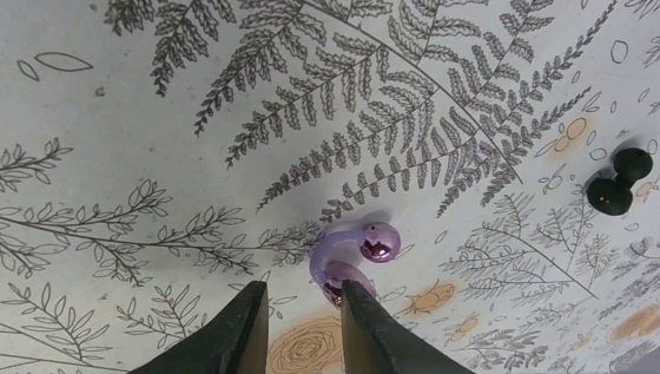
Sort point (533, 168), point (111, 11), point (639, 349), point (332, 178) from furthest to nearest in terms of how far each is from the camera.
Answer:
point (639, 349) → point (533, 168) → point (332, 178) → point (111, 11)

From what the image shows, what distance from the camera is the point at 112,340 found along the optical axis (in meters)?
0.143

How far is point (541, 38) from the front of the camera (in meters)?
0.143

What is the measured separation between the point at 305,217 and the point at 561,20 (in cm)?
8.7

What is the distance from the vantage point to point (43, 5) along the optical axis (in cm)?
8.6

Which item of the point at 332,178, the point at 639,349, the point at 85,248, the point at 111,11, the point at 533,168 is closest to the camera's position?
the point at 111,11

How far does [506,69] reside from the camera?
14.4 cm

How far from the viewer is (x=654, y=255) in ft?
0.947

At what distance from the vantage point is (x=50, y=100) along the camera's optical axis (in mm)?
96

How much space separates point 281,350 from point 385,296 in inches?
1.76

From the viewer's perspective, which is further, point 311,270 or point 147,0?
point 311,270

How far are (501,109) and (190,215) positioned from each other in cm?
9.4

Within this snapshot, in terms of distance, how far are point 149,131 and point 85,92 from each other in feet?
0.050

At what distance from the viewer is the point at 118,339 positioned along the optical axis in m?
0.144

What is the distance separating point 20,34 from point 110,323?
8.3 cm

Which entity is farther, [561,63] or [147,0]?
[561,63]

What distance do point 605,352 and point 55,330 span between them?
1.254ft

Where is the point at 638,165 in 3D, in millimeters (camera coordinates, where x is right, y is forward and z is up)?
(113, 193, 7)

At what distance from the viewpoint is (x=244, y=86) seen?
4.41 inches

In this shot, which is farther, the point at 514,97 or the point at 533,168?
the point at 533,168

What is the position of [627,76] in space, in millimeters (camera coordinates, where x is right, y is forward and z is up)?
(95, 171, 35)

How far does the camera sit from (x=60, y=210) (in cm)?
11.0

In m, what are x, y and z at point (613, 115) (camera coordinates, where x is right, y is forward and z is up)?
(0.097, 0.181, 0.024)
